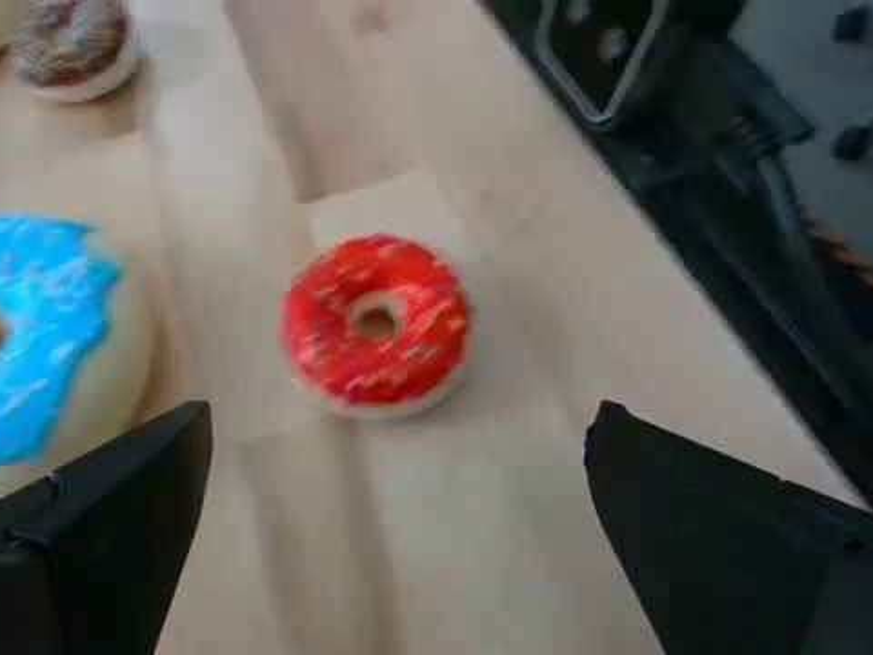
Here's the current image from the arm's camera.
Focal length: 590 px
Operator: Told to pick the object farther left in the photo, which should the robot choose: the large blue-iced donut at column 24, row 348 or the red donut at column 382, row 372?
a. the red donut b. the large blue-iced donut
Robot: b.
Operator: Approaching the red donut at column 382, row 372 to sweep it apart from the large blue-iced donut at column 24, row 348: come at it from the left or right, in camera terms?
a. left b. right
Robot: a.
